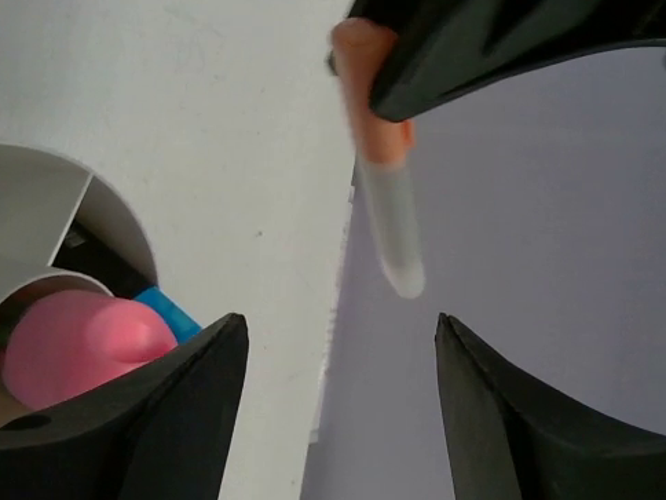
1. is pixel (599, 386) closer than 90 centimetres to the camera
yep
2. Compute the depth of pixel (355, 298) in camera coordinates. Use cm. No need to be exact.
67 centimetres
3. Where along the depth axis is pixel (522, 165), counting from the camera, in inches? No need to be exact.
23 inches
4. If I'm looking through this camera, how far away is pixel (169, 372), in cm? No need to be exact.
10 centimetres
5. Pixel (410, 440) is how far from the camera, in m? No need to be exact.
0.62 metres
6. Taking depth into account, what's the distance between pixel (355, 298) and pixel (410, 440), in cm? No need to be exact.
18 centimetres
